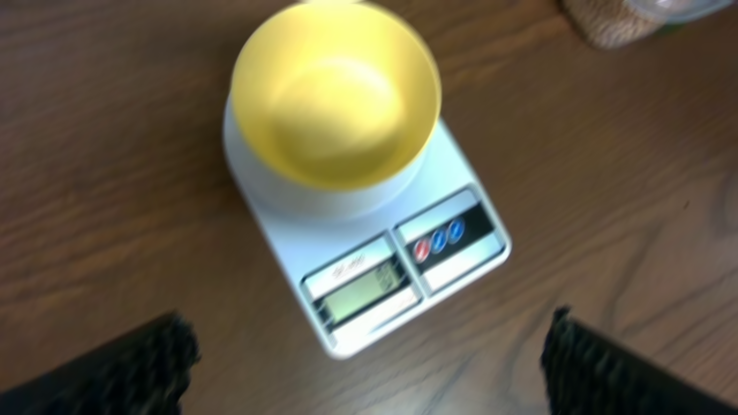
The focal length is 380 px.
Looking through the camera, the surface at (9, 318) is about 247 mm away.
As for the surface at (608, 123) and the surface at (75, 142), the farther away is the surface at (608, 123).
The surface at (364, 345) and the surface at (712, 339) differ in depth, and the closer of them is the surface at (364, 345).
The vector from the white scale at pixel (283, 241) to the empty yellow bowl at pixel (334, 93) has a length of 106 mm.
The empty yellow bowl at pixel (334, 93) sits 254 mm from the camera.
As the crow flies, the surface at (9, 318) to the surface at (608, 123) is 474 mm.
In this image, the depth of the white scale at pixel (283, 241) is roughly 251 mm.
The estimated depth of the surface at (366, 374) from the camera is 261 mm.
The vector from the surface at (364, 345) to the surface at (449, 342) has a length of 64 mm.
